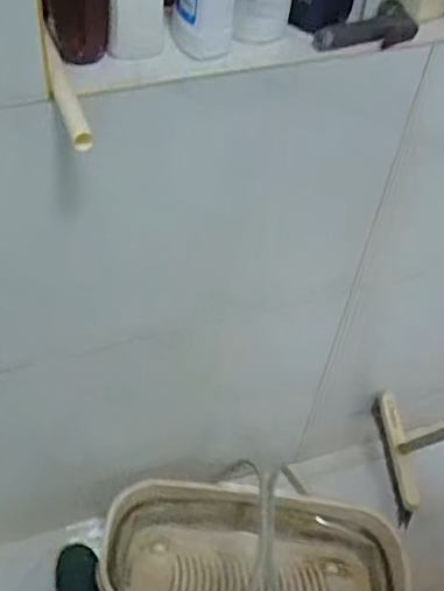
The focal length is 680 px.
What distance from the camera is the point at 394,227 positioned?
114.2cm

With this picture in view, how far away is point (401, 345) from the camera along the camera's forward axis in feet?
4.452

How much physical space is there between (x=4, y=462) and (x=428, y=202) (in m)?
0.900

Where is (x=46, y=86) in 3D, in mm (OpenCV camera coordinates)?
(-172, -201, 663)

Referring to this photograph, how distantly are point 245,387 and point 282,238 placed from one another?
36.5cm

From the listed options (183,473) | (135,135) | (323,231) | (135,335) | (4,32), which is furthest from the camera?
(183,473)

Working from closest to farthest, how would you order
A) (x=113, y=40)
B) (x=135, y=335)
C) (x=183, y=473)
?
1. (x=113, y=40)
2. (x=135, y=335)
3. (x=183, y=473)

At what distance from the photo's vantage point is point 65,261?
3.617 ft

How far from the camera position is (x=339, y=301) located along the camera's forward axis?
4.108ft

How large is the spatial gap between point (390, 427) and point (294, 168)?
0.608 m

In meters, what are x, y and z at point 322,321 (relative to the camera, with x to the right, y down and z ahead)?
(0.183, 0.050, 1.280)

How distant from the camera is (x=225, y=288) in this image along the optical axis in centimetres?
118.8

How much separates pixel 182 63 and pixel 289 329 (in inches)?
25.45

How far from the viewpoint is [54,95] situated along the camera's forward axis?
65.9 centimetres

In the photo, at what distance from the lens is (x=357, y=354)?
135.5 centimetres

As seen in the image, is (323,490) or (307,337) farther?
(323,490)

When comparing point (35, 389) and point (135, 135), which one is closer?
point (135, 135)

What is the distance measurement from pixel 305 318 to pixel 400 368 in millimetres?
261

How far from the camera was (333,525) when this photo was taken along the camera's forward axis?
126.6cm

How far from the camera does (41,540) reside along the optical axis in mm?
1342

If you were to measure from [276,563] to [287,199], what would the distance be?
27.61 inches

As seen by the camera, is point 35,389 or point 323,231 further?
point 35,389

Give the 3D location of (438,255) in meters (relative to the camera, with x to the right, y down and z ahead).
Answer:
(0.372, -0.065, 1.220)
